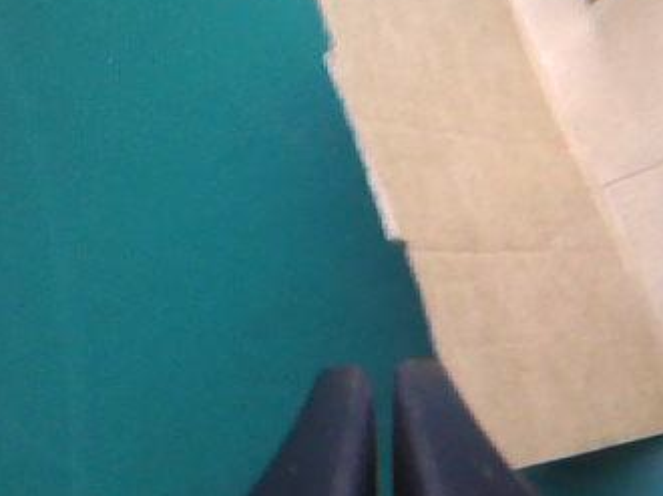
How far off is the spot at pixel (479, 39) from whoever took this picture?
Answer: 32.4cm
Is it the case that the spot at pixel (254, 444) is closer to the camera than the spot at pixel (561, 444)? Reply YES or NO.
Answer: NO
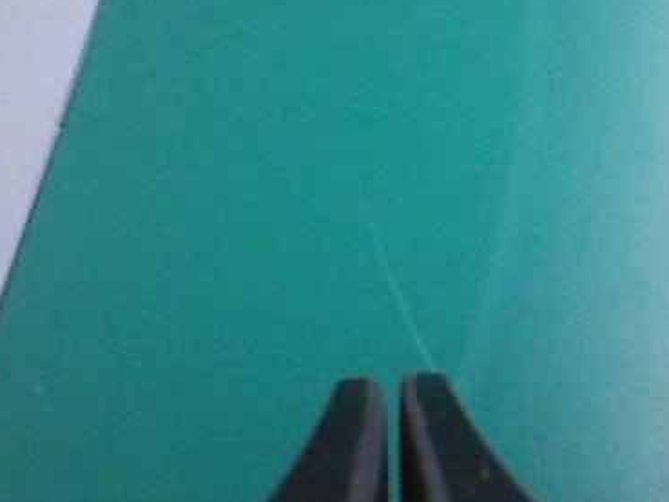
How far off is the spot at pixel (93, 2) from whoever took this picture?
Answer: 41.1cm
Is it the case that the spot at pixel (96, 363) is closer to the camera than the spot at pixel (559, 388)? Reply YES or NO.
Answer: NO
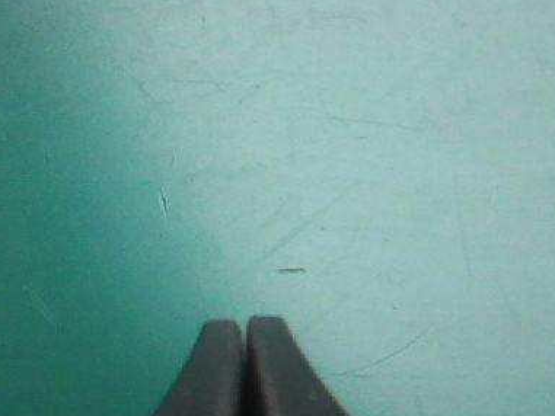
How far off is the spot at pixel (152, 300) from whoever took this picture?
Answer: 24.5cm
